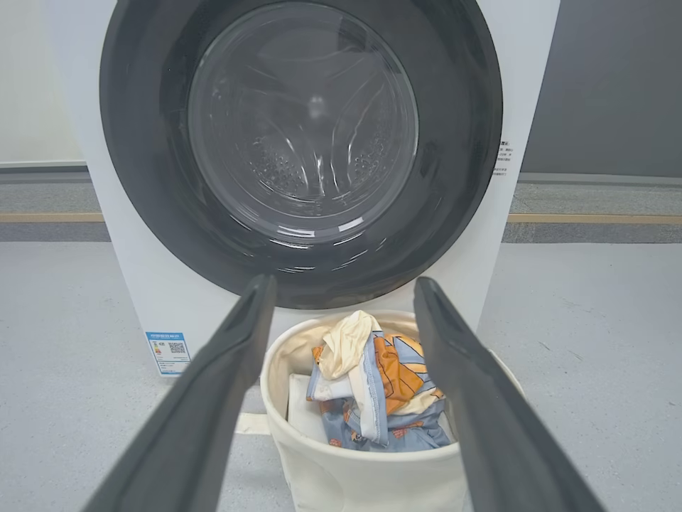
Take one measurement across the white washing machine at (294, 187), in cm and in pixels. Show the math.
True size: about 63.4 cm
Edges: (95, 187), (513, 187)
Size in the image = 513 - 95 = 418 px
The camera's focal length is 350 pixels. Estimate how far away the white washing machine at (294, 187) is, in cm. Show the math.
Distance = focal length * true size / size in the image = 350 * 63.4 / 418 = 53.1 cm
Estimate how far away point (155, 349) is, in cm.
68.3
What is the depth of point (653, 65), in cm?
146.1
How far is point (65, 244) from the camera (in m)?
1.330
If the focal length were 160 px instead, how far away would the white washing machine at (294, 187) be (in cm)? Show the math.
Distance = focal length * true size / size in the image = 160 * 63.4 / 418 = 24.3 cm
